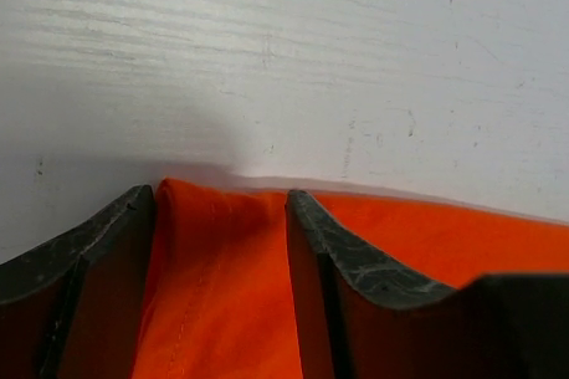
Q: distance gripper fingertips→the orange cloth at pixel (215,375) (cm)? Just the number.
A: 7.0
